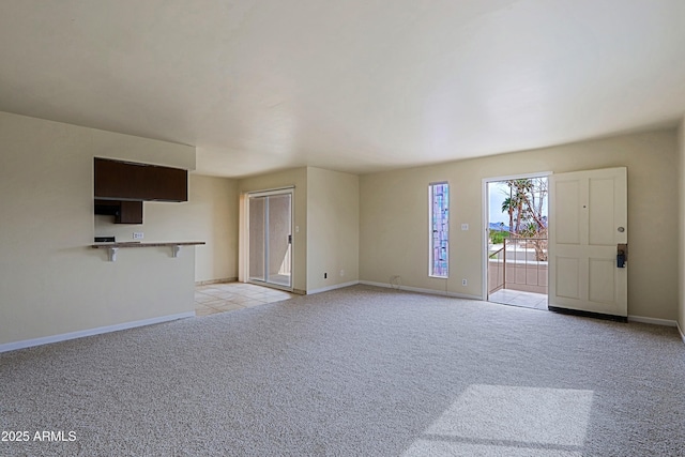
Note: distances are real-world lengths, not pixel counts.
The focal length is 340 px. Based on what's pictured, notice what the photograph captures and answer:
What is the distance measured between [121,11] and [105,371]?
2.79m

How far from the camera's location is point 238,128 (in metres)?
4.05

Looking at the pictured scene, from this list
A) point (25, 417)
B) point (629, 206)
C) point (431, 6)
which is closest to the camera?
point (431, 6)

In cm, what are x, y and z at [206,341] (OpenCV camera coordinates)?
(-150, 125, 373)

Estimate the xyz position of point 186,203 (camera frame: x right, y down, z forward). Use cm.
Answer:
(-324, -51, 707)

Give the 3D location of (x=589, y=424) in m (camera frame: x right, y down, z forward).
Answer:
(1.57, 1.25, 2.17)

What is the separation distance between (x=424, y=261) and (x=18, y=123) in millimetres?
5949

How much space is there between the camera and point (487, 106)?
331 cm

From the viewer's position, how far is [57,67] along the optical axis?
8.23ft

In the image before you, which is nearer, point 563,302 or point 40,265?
point 40,265

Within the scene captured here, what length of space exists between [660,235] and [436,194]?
317 centimetres

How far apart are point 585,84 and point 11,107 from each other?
524 centimetres

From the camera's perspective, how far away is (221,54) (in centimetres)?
232

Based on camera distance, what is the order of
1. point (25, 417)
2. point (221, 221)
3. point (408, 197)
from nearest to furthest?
point (25, 417) → point (408, 197) → point (221, 221)

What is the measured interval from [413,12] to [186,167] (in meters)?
3.92

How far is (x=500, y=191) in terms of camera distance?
9.46m

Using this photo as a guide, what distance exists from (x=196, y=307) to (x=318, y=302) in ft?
6.34

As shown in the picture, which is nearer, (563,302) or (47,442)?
(47,442)

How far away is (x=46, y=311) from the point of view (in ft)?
12.0

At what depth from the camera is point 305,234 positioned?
6336mm

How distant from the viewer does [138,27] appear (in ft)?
6.59

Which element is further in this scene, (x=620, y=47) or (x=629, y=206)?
(x=629, y=206)

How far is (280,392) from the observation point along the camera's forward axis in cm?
258
